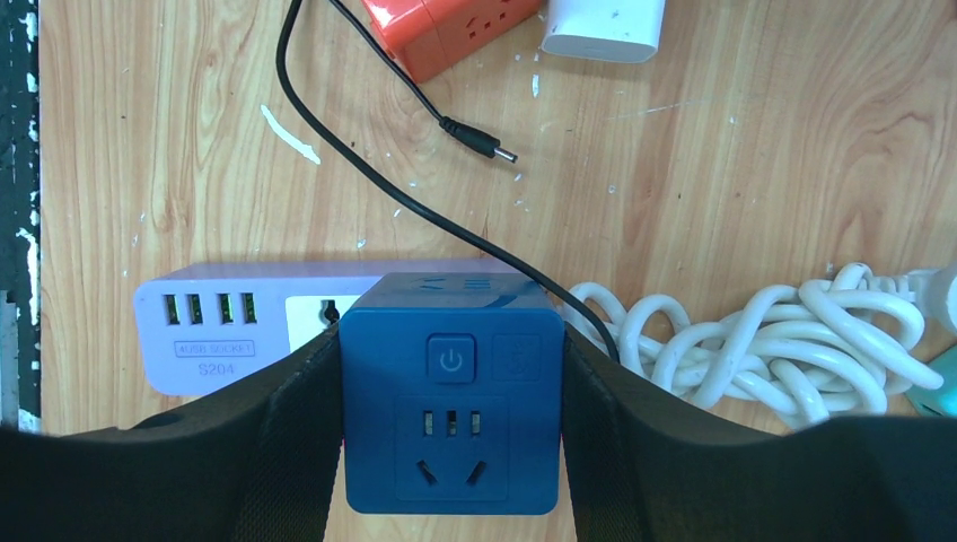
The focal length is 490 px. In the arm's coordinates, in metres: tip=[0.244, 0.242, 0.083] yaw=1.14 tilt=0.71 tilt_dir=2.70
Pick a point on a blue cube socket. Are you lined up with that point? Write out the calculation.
Blue cube socket: pixel (449, 338)
Spot straight below the gripper: (455, 332)
Gap right in the image ≈ 0.000 m
Gap up in the image ≈ 0.005 m
Image right, in the arm's axes = (cos(yaw), sin(yaw)) = (cos(1.14), sin(1.14)) = (0.418, 0.909)
Image up, in the arm's axes = (-sin(yaw), cos(yaw)) = (-0.909, 0.418)
Move = gap right × image right + gap up × image up = 0.000 × (0.418, 0.909) + 0.005 × (-0.909, 0.418) = (-0.005, 0.002) m
Goal = tip + move = (0.244, 0.242) + (-0.005, 0.002) = (0.239, 0.244) m
Length of the move = √((-0.005)² + 0.002²) = 0.005 m
Lined up (within 0.02 m)? 0.005 < 0.02, so yes
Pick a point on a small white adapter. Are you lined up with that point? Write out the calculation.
Small white adapter: pixel (606, 31)
Spot straight below the gripper: (455, 332)
Gap right in the image ≈ 0.052 m
Gap up in the image ≈ 0.099 m
Image right, in the arm's axes = (cos(yaw), sin(yaw)) = (cos(1.14), sin(1.14)) = (0.418, 0.909)
Image up, in the arm's axes = (-sin(yaw), cos(yaw)) = (-0.909, 0.418)
Move = gap right × image right + gap up × image up = 0.052 × (0.418, 0.909) + 0.099 × (-0.909, 0.418) = (-0.068, 0.089) m
Goal = tip + move = (0.244, 0.242) + (-0.068, 0.089) = (0.176, 0.331) m
Length of the move = √((-0.068)² + 0.089²) = 0.112 m
Lined up (within 0.02 m)? 0.112 ≥ 0.02, so no
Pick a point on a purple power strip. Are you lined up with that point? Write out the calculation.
Purple power strip: pixel (227, 315)
Spot straight below the gripper: (455, 332)
Gap right in the image ≈ -0.093 m
Gap up in the image ≈ -0.006 m, ignoring height (the point only appears above the landing spot because of the viewpoint)
Image right, in the arm's axes = (cos(yaw), sin(yaw)) = (cos(1.14), sin(1.14)) = (0.418, 0.909)
Image up, in the arm's axes = (-sin(yaw), cos(yaw)) = (-0.909, 0.418)
Move = gap right × image right + gap up × image up = -0.093 × (0.418, 0.909) + (-0.006) × (-0.909, 0.418) = (-0.033, -0.087) m
Goal = tip + move = (0.244, 0.242) + (-0.033, -0.087) = (0.211, 0.155) m
Length of the move = √((-0.033)² + (-0.087)²) = 0.093 m
Lined up (within 0.02 m)? 0.093 ≥ 0.02, so no
